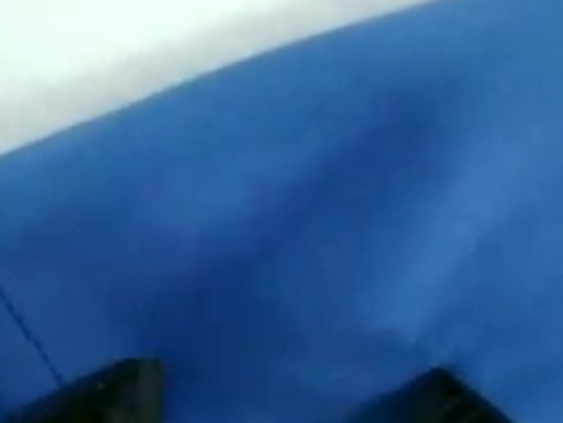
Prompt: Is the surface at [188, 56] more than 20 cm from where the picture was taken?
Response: No

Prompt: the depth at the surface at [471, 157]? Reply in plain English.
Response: About 12.7 cm.

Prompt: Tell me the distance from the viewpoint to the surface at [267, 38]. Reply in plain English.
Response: About 13.1 cm.

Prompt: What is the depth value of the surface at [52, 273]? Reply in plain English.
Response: I'd say 12.3 cm.

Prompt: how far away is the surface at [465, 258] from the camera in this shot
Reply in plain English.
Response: The surface at [465, 258] sits about 13.0 cm away.

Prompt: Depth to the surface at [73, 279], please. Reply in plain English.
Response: The depth is 12.3 cm.

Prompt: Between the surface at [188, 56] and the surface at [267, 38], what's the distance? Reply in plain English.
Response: It's about 1.1 cm.

